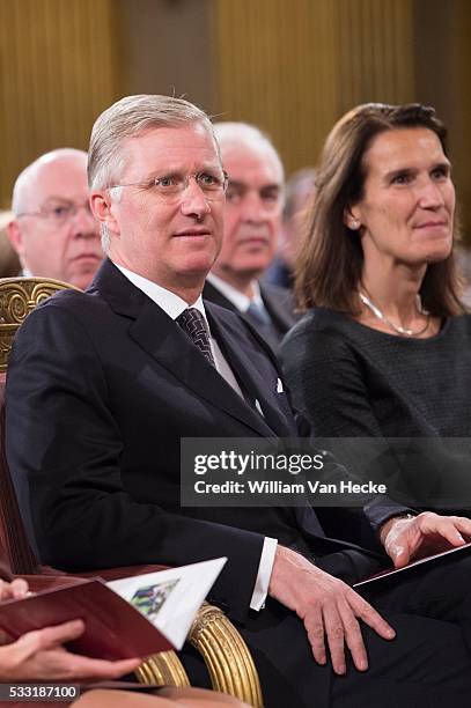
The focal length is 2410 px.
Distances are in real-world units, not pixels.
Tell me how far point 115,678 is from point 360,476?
178cm

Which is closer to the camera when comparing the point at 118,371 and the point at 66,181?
the point at 118,371

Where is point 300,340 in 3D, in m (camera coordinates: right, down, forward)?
(0.16, -0.03, 5.91)

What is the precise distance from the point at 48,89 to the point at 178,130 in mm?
9220

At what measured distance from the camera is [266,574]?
440cm

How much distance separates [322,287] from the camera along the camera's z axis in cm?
621

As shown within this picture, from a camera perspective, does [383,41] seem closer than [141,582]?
No

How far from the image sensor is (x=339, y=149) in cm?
624

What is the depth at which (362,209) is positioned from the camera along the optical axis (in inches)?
248

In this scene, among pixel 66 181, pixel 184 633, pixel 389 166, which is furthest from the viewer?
pixel 66 181

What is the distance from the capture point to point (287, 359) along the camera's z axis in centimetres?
587

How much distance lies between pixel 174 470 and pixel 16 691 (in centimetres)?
99

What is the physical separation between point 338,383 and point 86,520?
61.9 inches

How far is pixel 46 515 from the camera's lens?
428cm

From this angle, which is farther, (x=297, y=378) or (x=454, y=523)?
(x=297, y=378)

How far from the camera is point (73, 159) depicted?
7633 millimetres

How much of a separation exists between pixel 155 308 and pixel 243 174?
12.5 feet

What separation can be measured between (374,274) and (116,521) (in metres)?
2.17

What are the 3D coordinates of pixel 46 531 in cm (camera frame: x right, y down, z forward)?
(-34, 32, 430)

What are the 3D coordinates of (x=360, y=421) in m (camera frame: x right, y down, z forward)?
(0.29, 0.16, 5.64)

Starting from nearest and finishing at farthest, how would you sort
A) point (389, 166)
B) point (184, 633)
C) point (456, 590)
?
point (184, 633)
point (456, 590)
point (389, 166)

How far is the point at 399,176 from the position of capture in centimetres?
620

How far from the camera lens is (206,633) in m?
4.12
